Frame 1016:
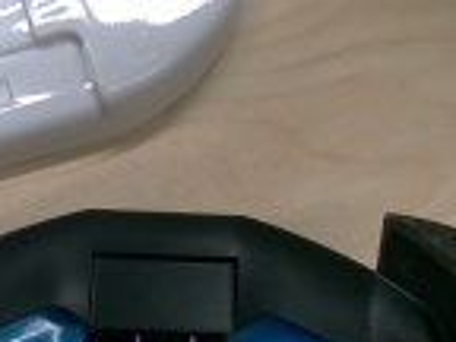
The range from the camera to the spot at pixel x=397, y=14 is 14.4 cm.
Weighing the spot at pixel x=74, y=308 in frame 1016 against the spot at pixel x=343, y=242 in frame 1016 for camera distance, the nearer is the spot at pixel x=74, y=308 in frame 1016.
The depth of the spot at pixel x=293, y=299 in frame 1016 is 7.3 cm.
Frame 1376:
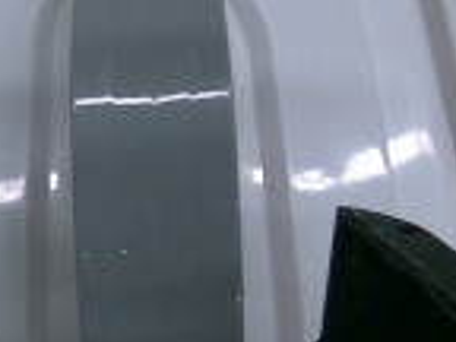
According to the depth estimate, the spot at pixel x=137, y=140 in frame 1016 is 12.5 cm from the camera.
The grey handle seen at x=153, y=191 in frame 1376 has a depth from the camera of 10.1 cm.
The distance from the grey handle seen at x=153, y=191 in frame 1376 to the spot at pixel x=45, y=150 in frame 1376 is 5.3 cm.
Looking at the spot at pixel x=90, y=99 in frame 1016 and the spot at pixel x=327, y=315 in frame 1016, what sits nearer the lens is the spot at pixel x=327, y=315 in frame 1016.
